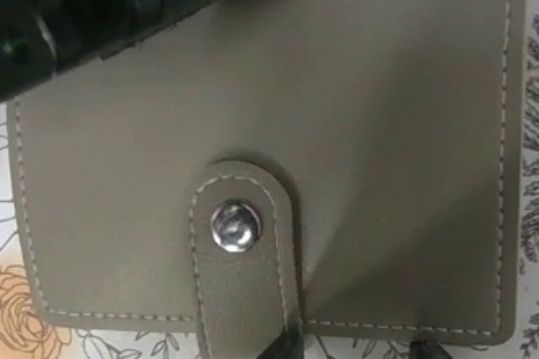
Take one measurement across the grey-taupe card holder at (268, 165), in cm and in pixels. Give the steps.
Actual size ~ 10.3 cm
Edge pixels: (13, 179), (520, 148)
Size in pixels = sqrt((520 - 13)**2 + (179 - 148)**2) = 508 px
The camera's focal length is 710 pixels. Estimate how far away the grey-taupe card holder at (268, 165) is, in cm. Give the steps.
Distance = focal length * actual size / size in pixels = 710 * 10.3 / 508 = 14.4 cm
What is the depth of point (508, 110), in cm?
13.3
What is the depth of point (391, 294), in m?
0.143
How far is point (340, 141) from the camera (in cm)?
13.6
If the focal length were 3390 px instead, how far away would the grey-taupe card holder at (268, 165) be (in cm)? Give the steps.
Distance = focal length * actual size / size in pixels = 3390 * 10.3 / 508 = 68.7 cm
